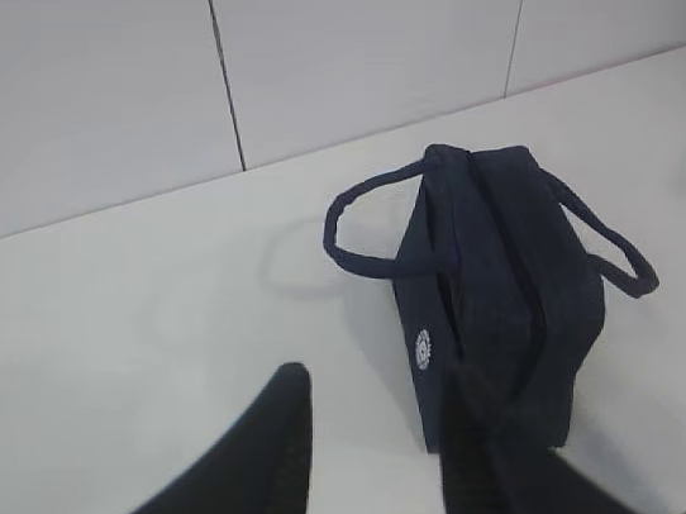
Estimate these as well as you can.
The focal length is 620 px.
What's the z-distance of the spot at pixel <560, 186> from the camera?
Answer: 507 millimetres
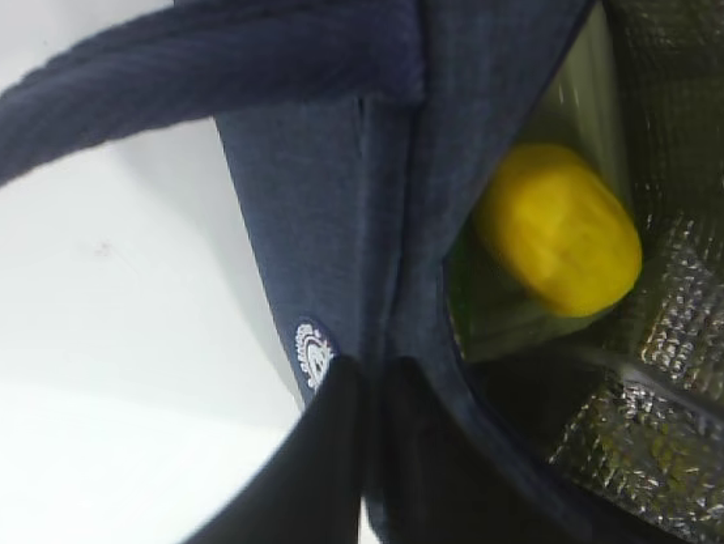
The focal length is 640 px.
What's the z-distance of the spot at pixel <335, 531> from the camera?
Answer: 69 millimetres
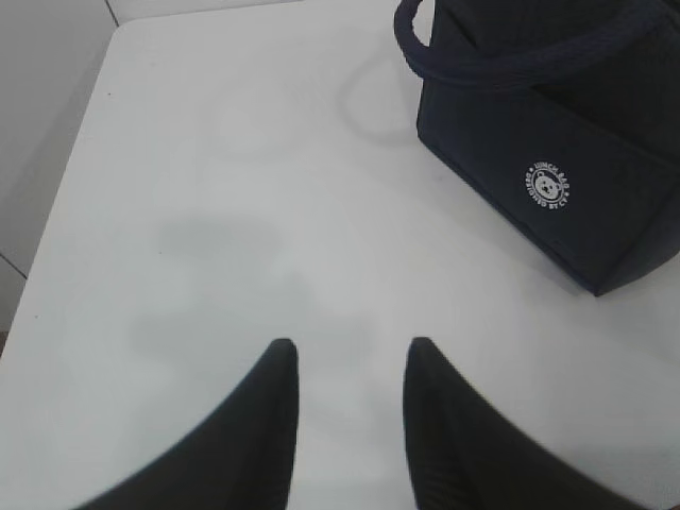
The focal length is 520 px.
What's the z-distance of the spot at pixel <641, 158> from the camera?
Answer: 289 millimetres
